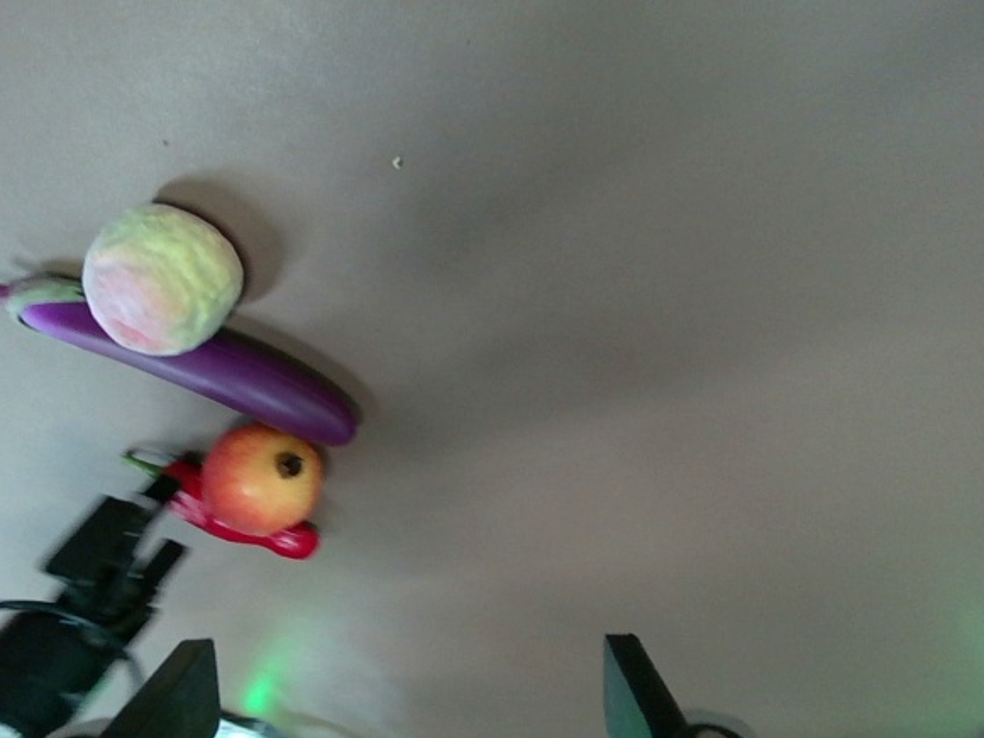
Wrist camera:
The red apple should sit in the middle of the final image. Adding canvas is not allowed, only trimming: which side, left or right?
right
If the gripper needs to reach the red apple, does it go right or left from the camera's viewpoint?
left
If a sensor reports each object's distance from the lens in meters, which reading would be higher, the fruit at pixel (163, 275) or the red chili pepper at pixel (293, 542)?
the red chili pepper
Which side of the red chili pepper at pixel (293, 542) would you tap to send it away from the middle of the picture, left or right?
right
